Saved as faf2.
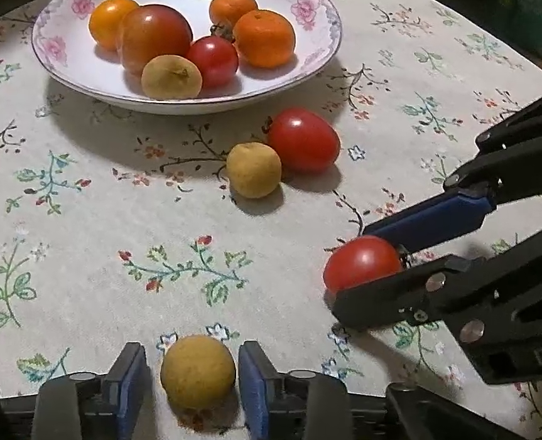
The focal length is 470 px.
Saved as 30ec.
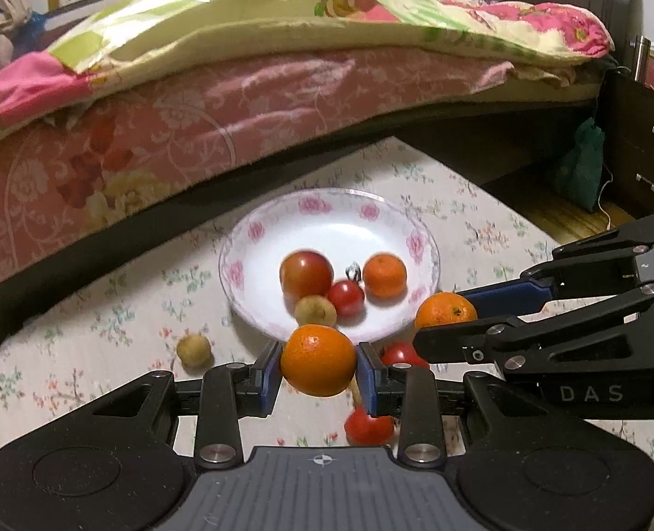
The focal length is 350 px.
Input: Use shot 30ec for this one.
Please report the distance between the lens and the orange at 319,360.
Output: around 133mm
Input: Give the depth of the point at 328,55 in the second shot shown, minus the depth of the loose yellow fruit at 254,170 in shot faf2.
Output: 146mm
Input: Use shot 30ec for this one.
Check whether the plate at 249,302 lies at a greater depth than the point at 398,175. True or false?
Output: false
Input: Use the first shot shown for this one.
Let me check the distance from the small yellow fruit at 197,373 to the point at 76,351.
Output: around 52mm
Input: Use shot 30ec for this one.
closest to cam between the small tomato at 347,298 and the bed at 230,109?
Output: the small tomato
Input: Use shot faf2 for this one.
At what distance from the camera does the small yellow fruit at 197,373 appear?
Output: around 141mm
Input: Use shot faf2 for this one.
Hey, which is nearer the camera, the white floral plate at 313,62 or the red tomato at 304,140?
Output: the red tomato
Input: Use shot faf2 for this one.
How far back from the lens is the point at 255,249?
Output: around 199mm
